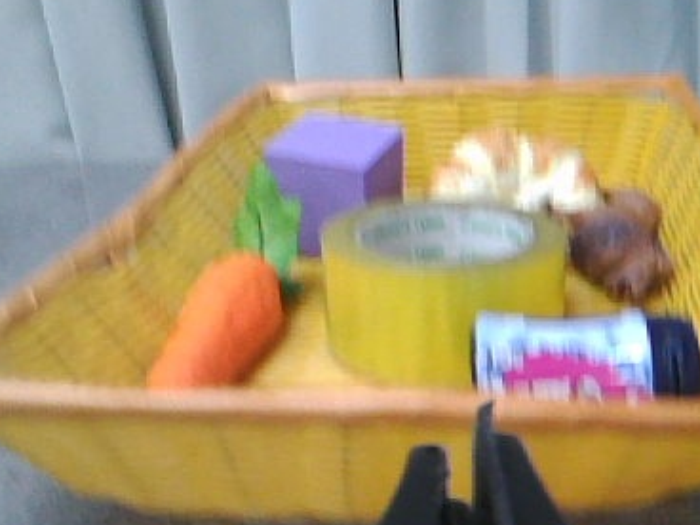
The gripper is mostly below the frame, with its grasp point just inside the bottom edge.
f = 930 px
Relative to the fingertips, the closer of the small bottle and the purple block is the small bottle.
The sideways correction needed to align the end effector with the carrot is 10 cm to the left.
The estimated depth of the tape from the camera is 38 cm.
